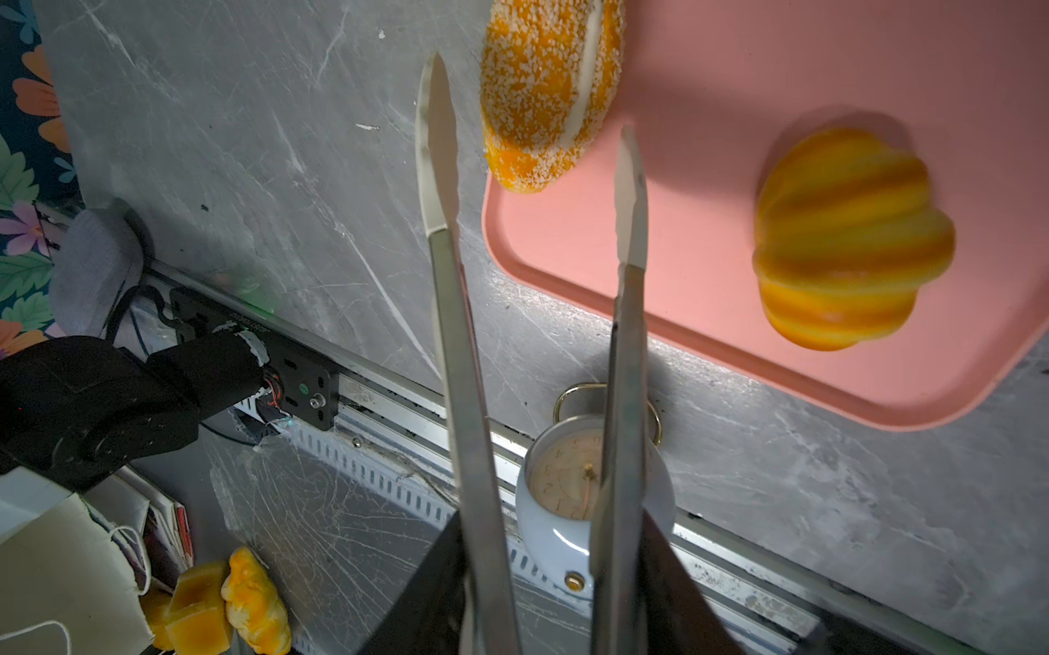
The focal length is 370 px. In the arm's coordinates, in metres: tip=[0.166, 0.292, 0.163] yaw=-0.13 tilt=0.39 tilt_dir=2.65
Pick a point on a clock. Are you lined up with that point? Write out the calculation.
Clock: at (559, 478)
Spot straight below the gripper: (633, 323)
Offset right in the picture ≈ -0.025 m
Offset up in the picture ≈ -0.064 m
Picture right, in the arm's axes = (cos(yaw), sin(yaw)) = (cos(-0.13), sin(-0.13)) = (0.992, -0.130)
Picture up, in the arm's axes = (-sin(yaw), cos(yaw)) = (0.130, 0.992)
Move = offset right × picture right + offset up × picture up = -0.025 × (0.992, -0.130) + (-0.064) × (0.130, 0.992) = (-0.033, -0.060) m
Target = tip + move = (0.166, 0.292) + (-0.033, -0.060) = (0.133, 0.232) m
Distance to move = √((-0.033)² + (-0.060)²) = 0.068 m
Lined up (within 0.02 m)? 0.068 ≥ 0.02, so no
